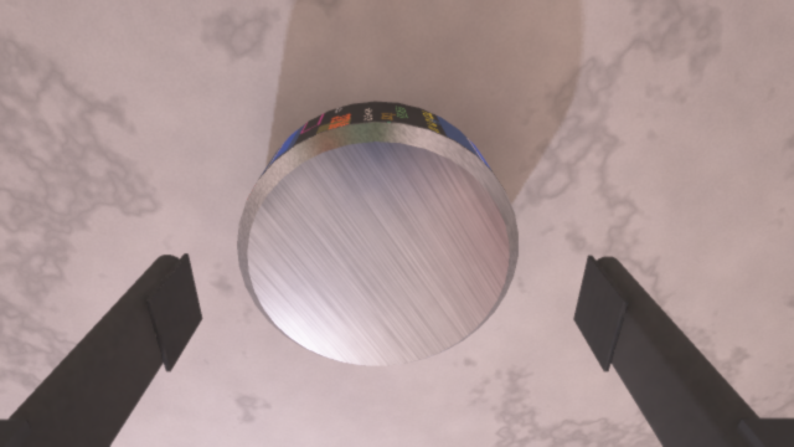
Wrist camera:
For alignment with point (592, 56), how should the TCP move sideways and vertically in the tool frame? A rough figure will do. Slide 6 cm to the right and 4 cm up.
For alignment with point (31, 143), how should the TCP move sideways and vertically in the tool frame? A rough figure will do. Slide 12 cm to the left and 2 cm up.
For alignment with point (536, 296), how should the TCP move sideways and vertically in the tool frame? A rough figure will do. Slide 6 cm to the right and 5 cm down.
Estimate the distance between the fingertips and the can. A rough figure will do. About 3 cm straight-line.
